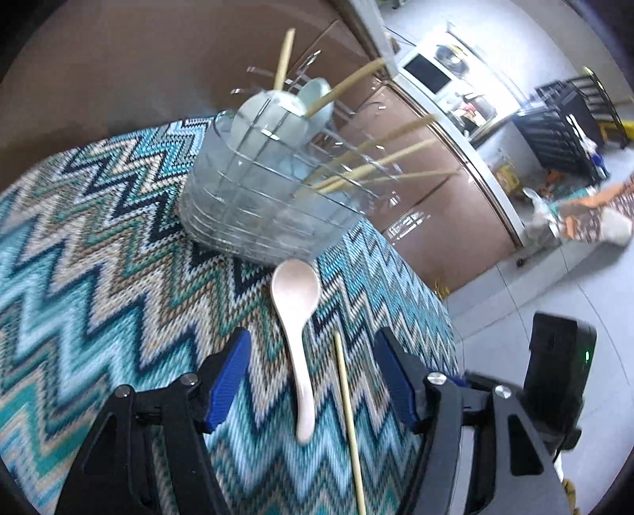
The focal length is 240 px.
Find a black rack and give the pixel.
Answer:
(571, 115)

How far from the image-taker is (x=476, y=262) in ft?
3.033

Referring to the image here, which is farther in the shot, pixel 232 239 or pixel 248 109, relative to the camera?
pixel 232 239

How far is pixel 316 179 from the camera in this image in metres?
0.151

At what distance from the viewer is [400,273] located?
16.18 inches

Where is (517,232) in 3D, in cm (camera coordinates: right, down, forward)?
(87.9, -14.7, 76.7)

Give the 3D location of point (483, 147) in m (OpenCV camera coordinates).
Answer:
(1.029, -0.725, 1.079)

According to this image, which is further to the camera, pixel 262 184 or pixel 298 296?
pixel 298 296

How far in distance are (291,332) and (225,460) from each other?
113mm

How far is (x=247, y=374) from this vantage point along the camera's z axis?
154 millimetres

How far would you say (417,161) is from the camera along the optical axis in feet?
2.776

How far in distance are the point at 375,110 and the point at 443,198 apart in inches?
17.74

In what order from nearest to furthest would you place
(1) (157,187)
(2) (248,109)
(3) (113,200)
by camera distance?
(2) (248,109) → (3) (113,200) → (1) (157,187)

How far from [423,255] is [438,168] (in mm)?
396

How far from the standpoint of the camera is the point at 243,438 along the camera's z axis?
12.4 cm

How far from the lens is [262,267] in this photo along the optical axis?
21.9 centimetres

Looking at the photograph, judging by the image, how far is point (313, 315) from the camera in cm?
22.6

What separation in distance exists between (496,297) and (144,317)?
3.562 feet
